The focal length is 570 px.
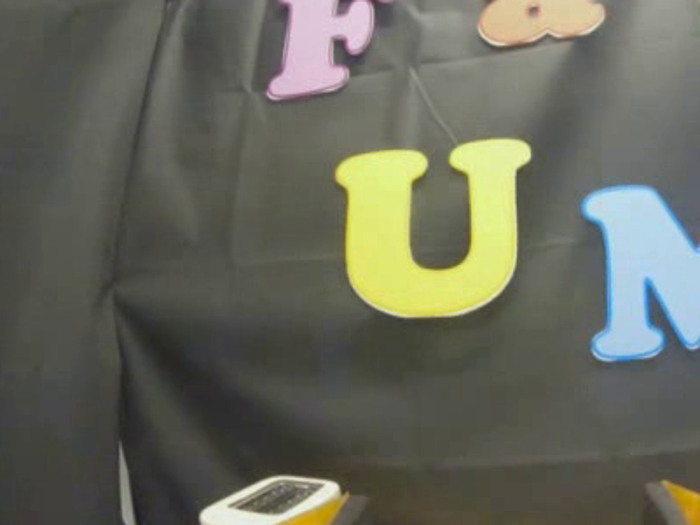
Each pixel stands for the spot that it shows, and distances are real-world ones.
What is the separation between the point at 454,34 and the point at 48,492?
1.31m

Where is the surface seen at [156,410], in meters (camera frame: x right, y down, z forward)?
(-0.423, 0.346, 1.099)

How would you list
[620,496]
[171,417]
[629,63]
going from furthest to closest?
[171,417]
[629,63]
[620,496]

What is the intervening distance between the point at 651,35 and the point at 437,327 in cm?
78.1

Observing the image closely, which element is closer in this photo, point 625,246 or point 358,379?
point 625,246

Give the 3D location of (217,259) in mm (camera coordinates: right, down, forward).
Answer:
(-272, -7, 1115)

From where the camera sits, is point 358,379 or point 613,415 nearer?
point 613,415

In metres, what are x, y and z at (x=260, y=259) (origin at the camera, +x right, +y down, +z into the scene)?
(-0.176, -0.007, 1.084)

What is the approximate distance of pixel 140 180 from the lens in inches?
47.53

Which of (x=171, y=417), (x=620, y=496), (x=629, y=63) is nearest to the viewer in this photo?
(x=620, y=496)

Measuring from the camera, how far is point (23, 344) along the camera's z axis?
0.91m

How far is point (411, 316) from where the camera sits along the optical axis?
3.164 feet

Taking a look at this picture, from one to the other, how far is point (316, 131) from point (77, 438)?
847 mm

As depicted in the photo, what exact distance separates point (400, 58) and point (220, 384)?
83.8 cm

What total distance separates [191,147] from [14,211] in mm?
442

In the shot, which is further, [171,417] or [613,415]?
[171,417]

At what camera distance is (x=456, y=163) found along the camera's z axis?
38.77 inches

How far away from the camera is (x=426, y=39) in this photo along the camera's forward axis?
1102 millimetres

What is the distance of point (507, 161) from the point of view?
95.2 cm

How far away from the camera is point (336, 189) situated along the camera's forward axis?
106.7cm

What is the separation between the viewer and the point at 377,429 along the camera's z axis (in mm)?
965

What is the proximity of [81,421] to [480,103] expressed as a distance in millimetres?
1049

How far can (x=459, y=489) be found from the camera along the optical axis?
90.2 centimetres
